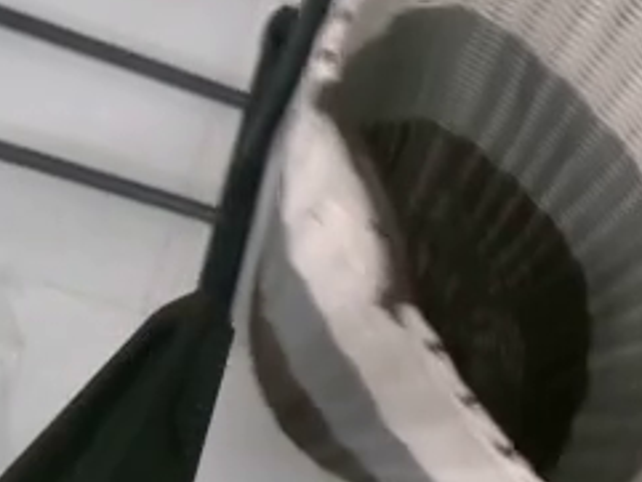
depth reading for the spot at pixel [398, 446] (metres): 0.627
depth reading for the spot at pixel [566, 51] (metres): 0.745
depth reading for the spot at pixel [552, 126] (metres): 0.804
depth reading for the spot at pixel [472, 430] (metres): 0.497
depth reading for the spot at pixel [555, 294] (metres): 0.873
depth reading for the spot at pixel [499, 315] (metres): 0.898
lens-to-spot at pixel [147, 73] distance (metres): 1.007
